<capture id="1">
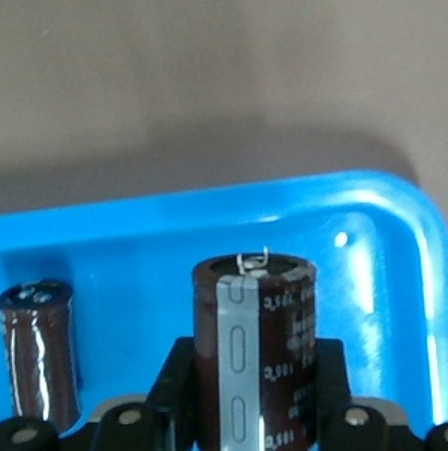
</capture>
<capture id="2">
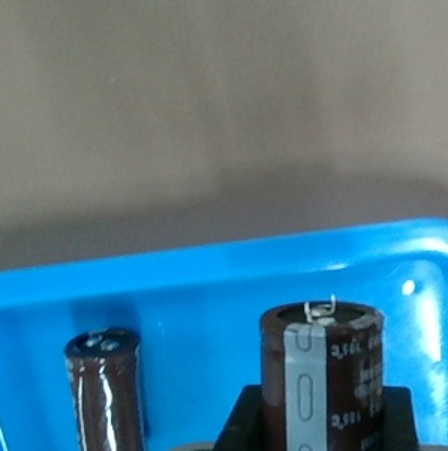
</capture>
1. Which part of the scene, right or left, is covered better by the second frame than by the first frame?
left
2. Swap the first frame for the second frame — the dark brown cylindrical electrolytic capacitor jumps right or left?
right
